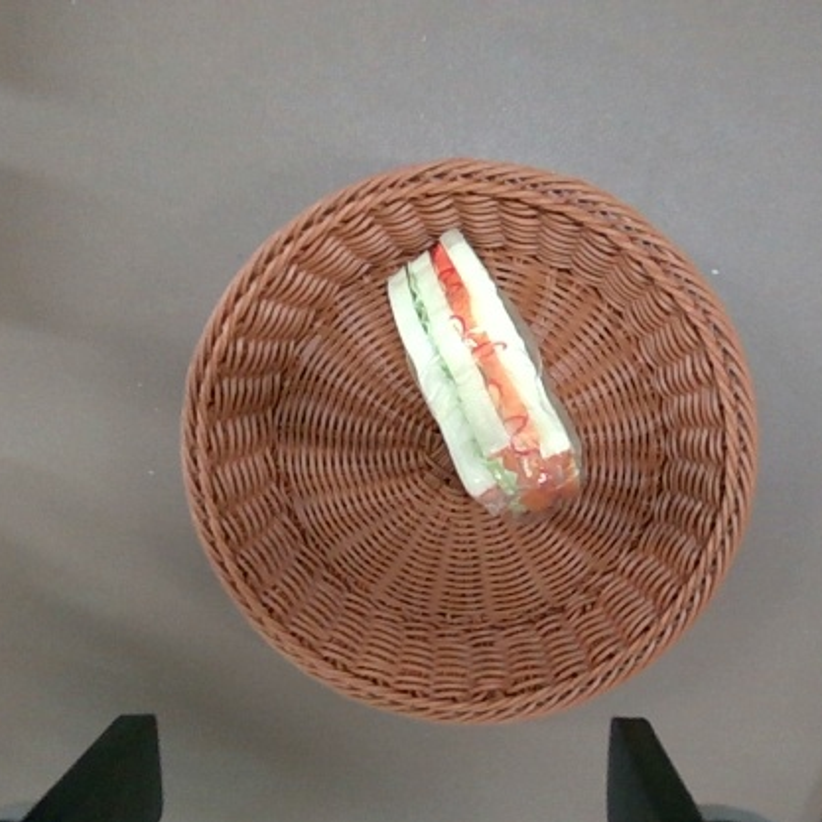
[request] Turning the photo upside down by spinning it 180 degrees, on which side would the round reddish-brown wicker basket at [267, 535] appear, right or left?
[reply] right
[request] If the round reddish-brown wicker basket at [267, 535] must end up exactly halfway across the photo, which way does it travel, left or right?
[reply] right
